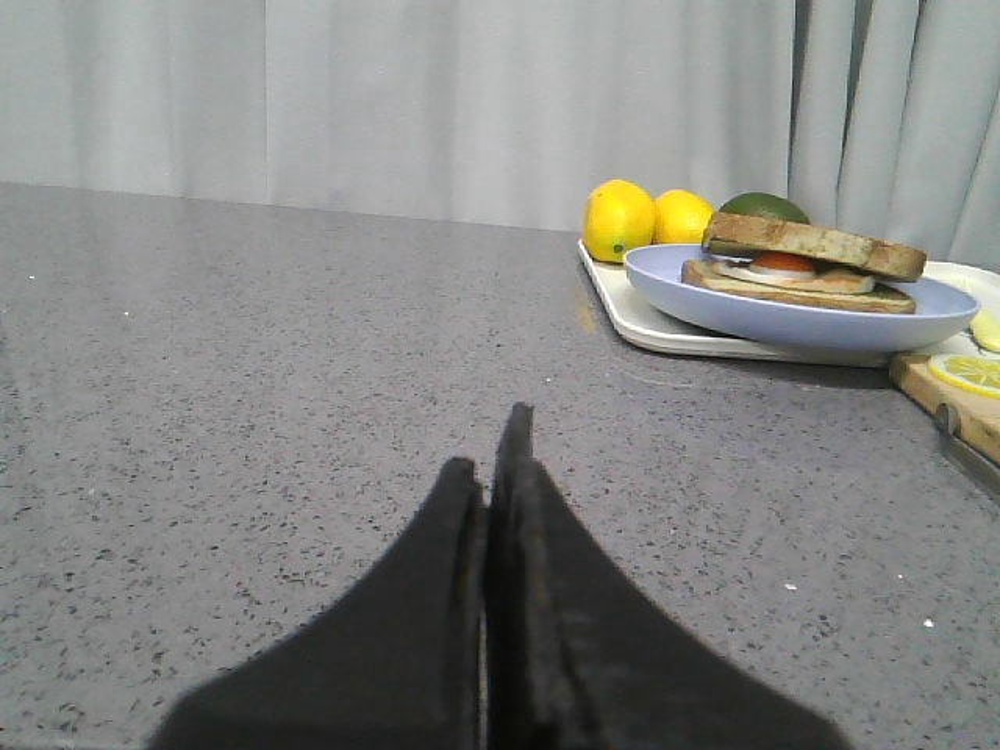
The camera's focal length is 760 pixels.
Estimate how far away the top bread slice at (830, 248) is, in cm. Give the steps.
Physical size ≈ 14.0 cm
Opposite edges: (704, 230), (924, 262)
Size in the image = sqrt((924 - 704)^2 + (262 - 230)^2) = 222 px
Depth = focal length * physical size / size in the image = 760 * 14.0 / 222 = 47.9 cm
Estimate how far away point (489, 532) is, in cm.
11.7
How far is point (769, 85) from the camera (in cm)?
73.2
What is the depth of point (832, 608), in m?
0.26
